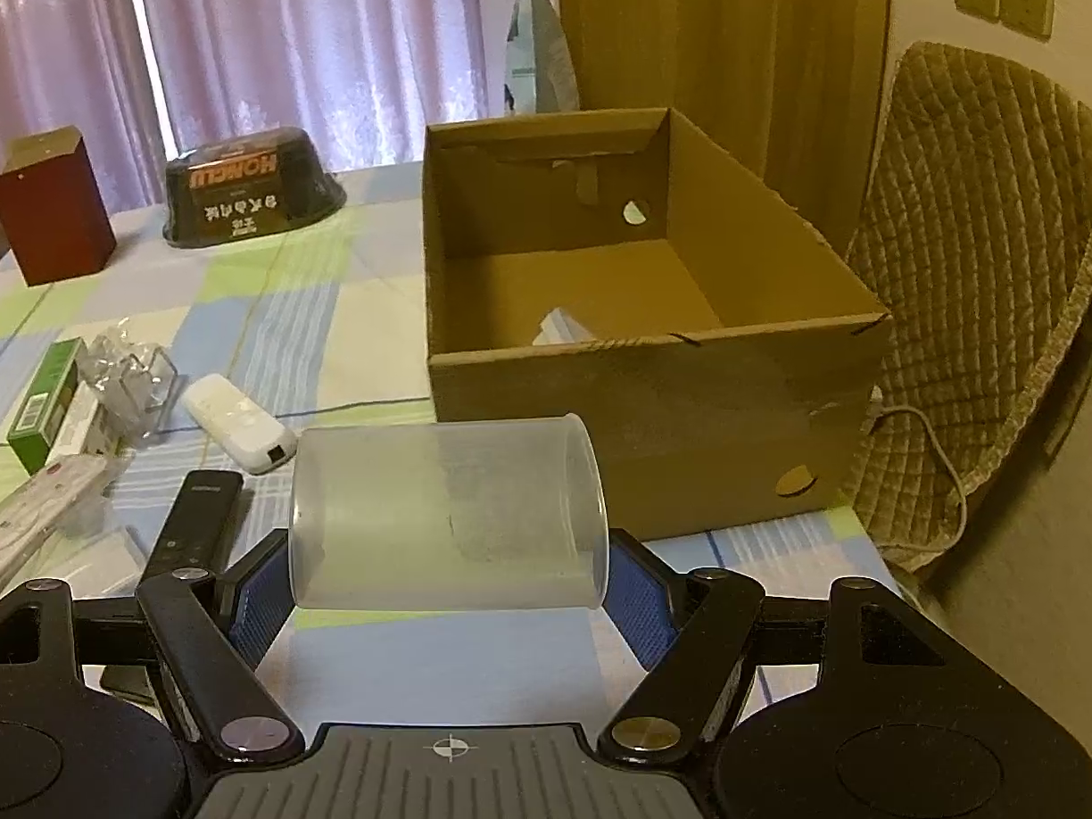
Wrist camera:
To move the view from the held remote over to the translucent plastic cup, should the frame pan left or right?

right

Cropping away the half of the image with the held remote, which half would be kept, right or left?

right

